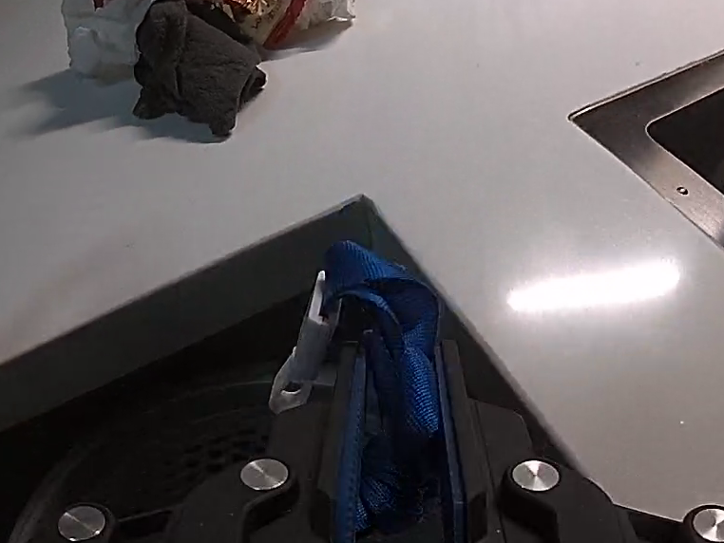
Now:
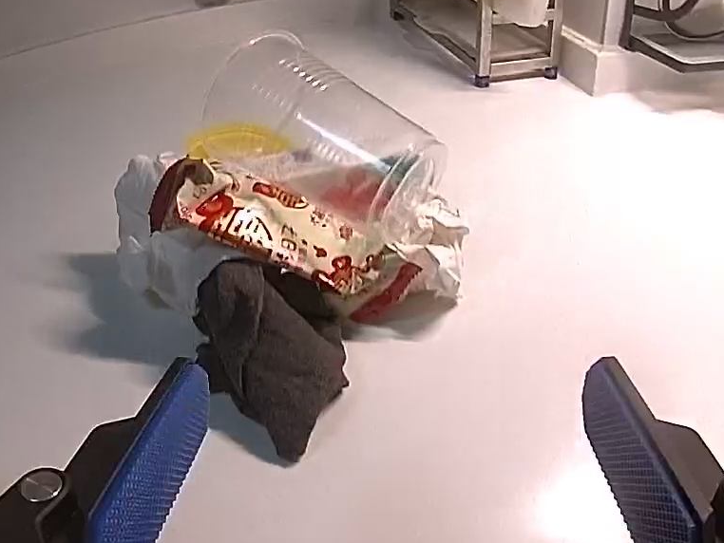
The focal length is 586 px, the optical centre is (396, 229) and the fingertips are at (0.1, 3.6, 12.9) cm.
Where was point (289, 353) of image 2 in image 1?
[212, 51]
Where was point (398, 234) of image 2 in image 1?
out of view
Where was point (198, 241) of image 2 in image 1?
[132, 4]
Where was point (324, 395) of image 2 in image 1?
[244, 76]
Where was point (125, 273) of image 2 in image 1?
[77, 60]
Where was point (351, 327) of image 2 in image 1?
[265, 52]
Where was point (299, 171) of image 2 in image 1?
out of view
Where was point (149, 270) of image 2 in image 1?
[96, 42]
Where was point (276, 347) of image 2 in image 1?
[201, 49]
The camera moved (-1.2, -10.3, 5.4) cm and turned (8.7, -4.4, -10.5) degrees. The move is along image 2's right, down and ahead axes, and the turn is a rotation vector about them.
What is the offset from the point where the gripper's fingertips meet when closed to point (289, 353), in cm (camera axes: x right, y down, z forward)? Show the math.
Same point in image 1: (212, 51)
Lens distortion: too large to triangulate
Estimated depth ≈ 21.7 cm
Right of the camera ≈ -4.1 cm
Down from the camera ≈ 4.7 cm
From the fingertips = (right, down, depth) - fingertips = (-4.1, 4.7, 21.7) - (0.1, 3.6, 12.9) = (-4.2, 1.1, 8.8) cm
Between the fingers? no
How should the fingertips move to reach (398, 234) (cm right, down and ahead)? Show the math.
Same point in image 1: out of view, so can't triangulate
Estimated depth ≈ 25.0 cm
Right of the camera = (x - centre x) × depth / focal length = (398 - 396) × 25.0 / 586 = 0.1 cm
Down from the camera = (y - centre y) × depth / focal length = (234 - 229) × 25.0 / 586 = 0.2 cm
From the fingertips = (right, down, depth) - fingertips = (0.1, 0.2, 25.0) - (0.1, 3.6, 12.9) = (0.0, -3.4, 12.1) cm
Between the fingers? no
